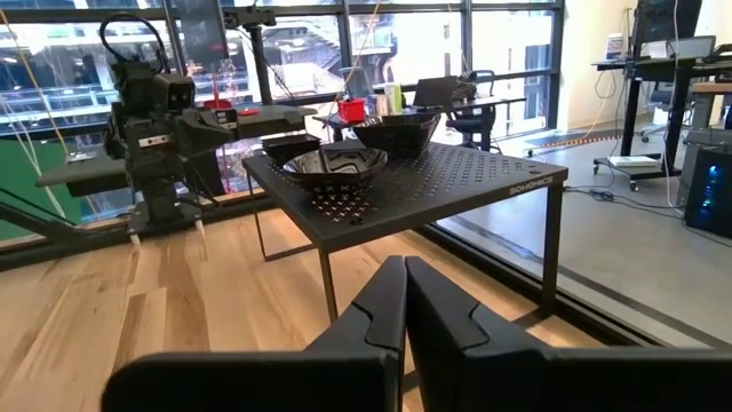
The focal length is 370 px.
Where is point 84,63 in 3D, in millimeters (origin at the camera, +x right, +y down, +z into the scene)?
(-2276, -1126, 2889)

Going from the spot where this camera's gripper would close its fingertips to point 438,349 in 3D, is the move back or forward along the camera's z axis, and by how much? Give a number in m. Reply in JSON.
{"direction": "back", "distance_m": 0.040}

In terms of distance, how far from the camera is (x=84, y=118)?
2987 millimetres

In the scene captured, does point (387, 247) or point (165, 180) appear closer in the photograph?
point (387, 247)

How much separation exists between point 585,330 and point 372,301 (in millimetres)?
350

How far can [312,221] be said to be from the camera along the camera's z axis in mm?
260

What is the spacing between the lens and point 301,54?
346.5 centimetres

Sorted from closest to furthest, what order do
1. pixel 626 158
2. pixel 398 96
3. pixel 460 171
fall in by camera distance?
pixel 460 171, pixel 398 96, pixel 626 158

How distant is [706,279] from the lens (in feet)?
5.877

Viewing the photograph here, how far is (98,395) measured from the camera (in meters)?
0.326

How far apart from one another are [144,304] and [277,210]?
328 millimetres

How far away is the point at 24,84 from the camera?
9.227 ft

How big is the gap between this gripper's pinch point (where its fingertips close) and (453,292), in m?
0.031

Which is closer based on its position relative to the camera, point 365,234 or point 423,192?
point 365,234

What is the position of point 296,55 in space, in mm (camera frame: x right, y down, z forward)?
(-713, -1412, 3458)

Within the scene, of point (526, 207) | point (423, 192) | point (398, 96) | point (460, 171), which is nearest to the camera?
point (423, 192)

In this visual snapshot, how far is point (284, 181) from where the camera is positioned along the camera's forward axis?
14.68 inches

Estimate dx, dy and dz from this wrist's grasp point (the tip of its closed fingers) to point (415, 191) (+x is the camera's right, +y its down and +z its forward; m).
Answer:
(0.024, -0.031, 0.193)

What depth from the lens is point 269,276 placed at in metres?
0.502

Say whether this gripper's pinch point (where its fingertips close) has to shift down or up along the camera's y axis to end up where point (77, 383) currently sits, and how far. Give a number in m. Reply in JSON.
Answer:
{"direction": "down", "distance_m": 0.146}

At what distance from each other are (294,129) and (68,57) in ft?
9.196

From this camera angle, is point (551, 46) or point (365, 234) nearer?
point (365, 234)

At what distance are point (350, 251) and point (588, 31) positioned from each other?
491.4 cm

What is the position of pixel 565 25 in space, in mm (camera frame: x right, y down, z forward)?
(2194, -2063, 4196)

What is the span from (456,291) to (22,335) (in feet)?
1.820

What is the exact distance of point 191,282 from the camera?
50.3 cm

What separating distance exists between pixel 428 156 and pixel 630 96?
3.635 meters
